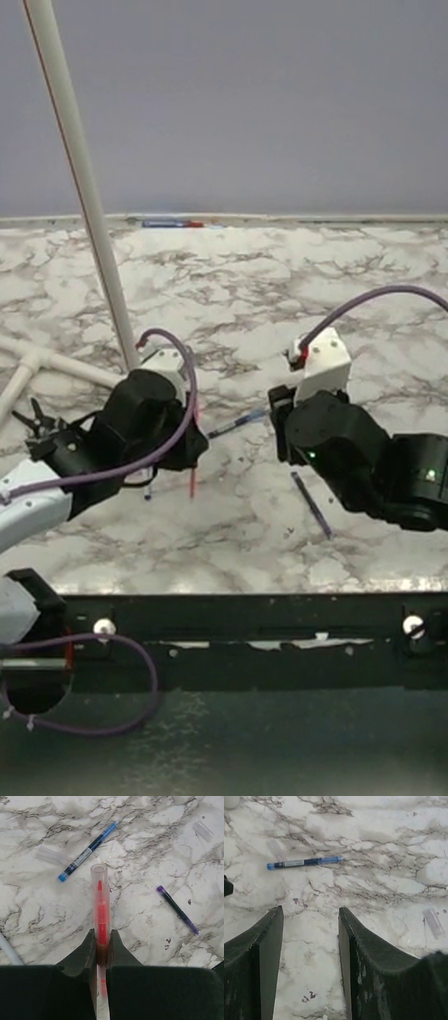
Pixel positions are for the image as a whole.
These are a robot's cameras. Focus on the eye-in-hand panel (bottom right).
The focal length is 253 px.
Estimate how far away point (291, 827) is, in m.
0.419
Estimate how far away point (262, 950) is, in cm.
9.5
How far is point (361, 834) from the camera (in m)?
0.414
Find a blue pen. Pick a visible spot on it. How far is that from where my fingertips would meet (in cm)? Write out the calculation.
Where the fingertips would meet: pixel (310, 914), depth: about 14.9 cm
Blue pen: pixel (304, 861), depth: about 39.3 cm
Ahead = object depth - fingertip depth = 39.3 - 14.9 = 24.4 cm
Right of the fingertips: about -1.9 cm
Down from the fingertips: about -4.9 cm
Distance = sqrt(ahead^2 + right^2 + down^2) = sqrt(24.4^2 + (-1.9)^2 + (-4.9)^2) = 25.0 cm
